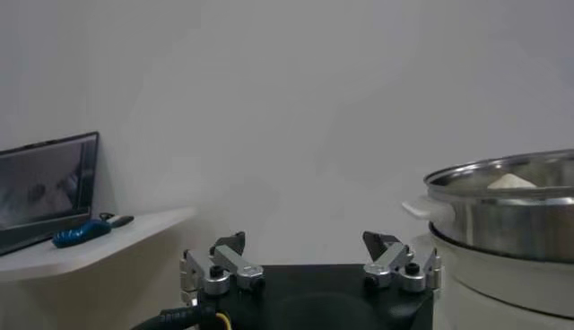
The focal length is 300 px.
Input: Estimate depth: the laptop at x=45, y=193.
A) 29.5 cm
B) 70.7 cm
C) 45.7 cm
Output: B
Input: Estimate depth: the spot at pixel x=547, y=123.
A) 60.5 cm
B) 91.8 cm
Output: A
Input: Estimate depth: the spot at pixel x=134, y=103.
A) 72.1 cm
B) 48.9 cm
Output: A
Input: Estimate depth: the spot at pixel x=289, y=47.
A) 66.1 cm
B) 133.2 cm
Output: A
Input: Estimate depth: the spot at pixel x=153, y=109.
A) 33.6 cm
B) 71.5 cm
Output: B
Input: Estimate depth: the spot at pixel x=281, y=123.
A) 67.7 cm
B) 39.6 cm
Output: A
